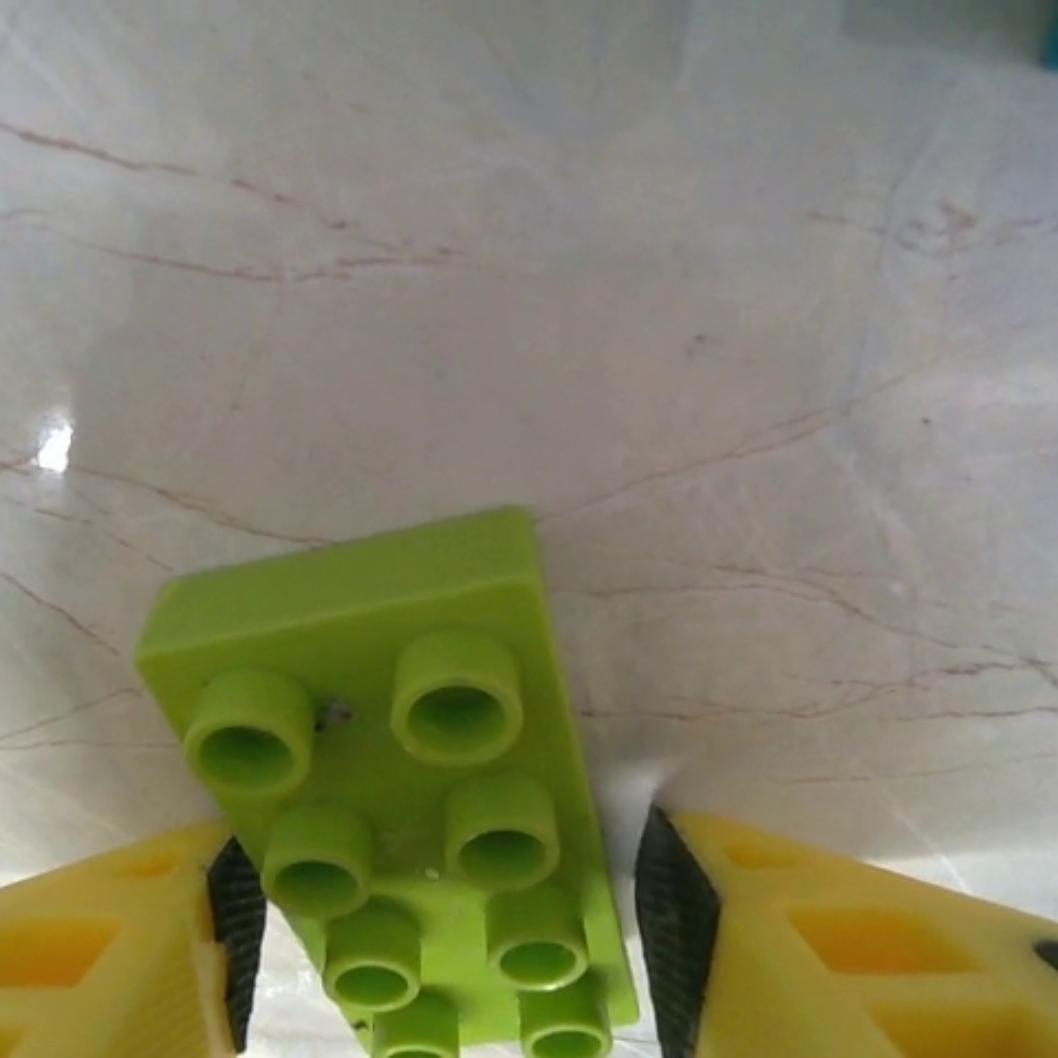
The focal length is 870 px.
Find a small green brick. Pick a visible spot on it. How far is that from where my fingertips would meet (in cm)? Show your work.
Where the fingertips would meet: pixel (448, 858), depth ≈ 9.3 cm
Small green brick: pixel (364, 699), depth ≈ 6.6 cm
Ahead = object depth - fingertip depth = 6.6 - 9.3 = -2.7 cm
Right of the fingertips ≈ -0.7 cm
Down from the fingertips ≈ -2.2 cm
Total distance = √(ahead² + right² + down²) = √((-2.7)² + (-0.7)² + (-2.2)²) = 3.6 cm
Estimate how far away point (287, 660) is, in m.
0.065
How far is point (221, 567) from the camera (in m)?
0.071
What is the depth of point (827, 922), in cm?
6.9
